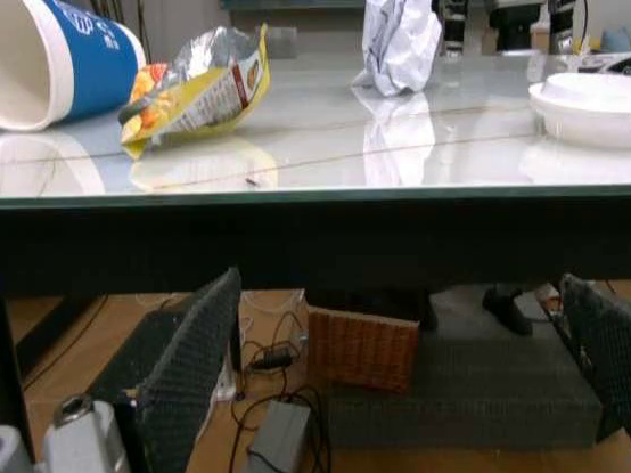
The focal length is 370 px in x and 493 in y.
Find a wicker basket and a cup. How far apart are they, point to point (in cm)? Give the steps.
Wicker basket: at (363, 348), depth: about 101.0 cm
Cup: at (62, 58), depth: about 26.7 cm
Offset across the image: about 35.7 cm
Depth offset = 101.0 - 26.7 = 74.3 cm
Straight-line distance = sqrt(offset across the image^2 + depth offset^2) = sqrt(35.7^2 + 74.3^2) = 82.4 cm
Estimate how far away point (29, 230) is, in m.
0.18
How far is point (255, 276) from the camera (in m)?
0.19
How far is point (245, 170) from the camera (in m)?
0.20
